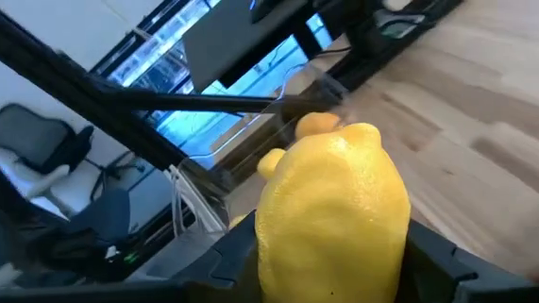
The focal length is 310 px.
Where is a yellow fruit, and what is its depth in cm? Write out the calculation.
Position in the image: (333, 211)
Endpoints: (257, 234), (407, 225)
Apparent span = sqrt((407 - 257)^2 + (234 - 225)^2) = 150 px
True span: about 4.2 cm
Distance from the camera = focal length * true span / apparent span = 310 * 4.2 / 150 = 8.7 cm
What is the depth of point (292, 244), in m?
0.08
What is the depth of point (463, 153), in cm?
33.8
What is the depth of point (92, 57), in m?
2.52
